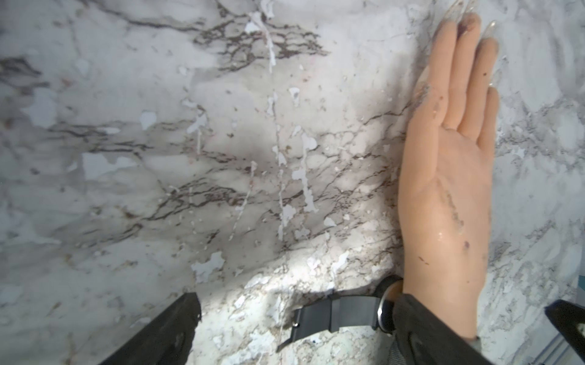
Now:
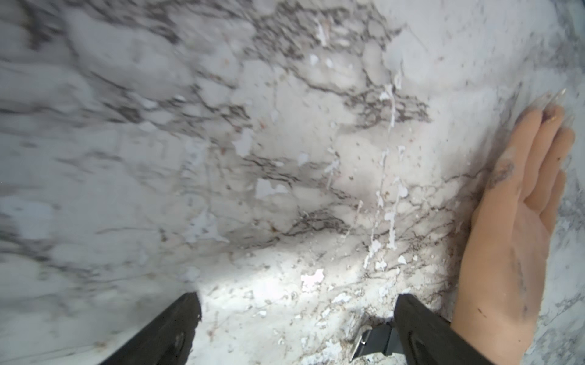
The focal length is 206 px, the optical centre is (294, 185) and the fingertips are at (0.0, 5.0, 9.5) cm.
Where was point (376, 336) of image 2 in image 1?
[314, 314]
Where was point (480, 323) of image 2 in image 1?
[424, 272]
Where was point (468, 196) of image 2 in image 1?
[398, 137]
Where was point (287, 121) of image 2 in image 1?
[107, 73]
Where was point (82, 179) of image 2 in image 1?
out of view
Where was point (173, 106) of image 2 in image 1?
out of view
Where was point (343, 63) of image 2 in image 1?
out of view
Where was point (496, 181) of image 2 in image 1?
[413, 109]
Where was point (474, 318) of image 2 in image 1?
[418, 268]
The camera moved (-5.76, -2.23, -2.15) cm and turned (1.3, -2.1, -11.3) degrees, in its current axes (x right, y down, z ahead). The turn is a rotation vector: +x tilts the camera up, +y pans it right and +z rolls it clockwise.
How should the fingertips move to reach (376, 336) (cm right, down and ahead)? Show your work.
In image 1: (314, 314)
Lens distortion: small
Corrected for the turn = (314, 314) rotated by (-1.3, 2.1, 11.3) degrees = (295, 323)
Disparity in x = 295 - 376 = -81 px
Pixels from centre = 295 - 294 = 1 px
Depth = (focal length · move right - pixels from centre · move ahead) / disparity = (206 · (-5.76) - 1 · (-2.15)) / (-81) = (-1186.56 - (-2.15)) / (-81) = -1184.41 / (-81) = 14.6 cm
Right of the camera ≈ 5.9 cm
Down from the camera ≈ 10.0 cm
Offset = (right, down, depth) - fingertips = (5.9, 10.0, 14.6) - (0.0, 5.0, 9.5) = (5.9, 5.0, 5.1) cm
Is that point where the fingertips would close? no
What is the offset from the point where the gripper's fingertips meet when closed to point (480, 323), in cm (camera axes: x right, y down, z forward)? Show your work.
In image 1: (424, 272)
Lens distortion: small
Corrected for the turn = (424, 272) rotated by (-1.3, 2.1, 11.3) degrees = (415, 305)
Disparity in x = 415 - 480 = -65 px
Pixels from centre = 415 - 294 = 121 px
Depth = (focal length · move right - pixels from centre · move ahead) / disparity = (206 · (-5.76) - 121 · (-2.15)) / (-65) = (-1186.56 - (-260.15)) / (-65) = -926.41 / (-65) = 14.3 cm
Right of the camera ≈ 13.0 cm
Down from the camera ≈ 9.0 cm
Offset = (right, down, depth) - fingertips = (13.0, 9.0, 14.3) - (0.0, 5.0, 9.5) = (13.0, 4.0, 4.8) cm
Is that point where the fingertips would close? no
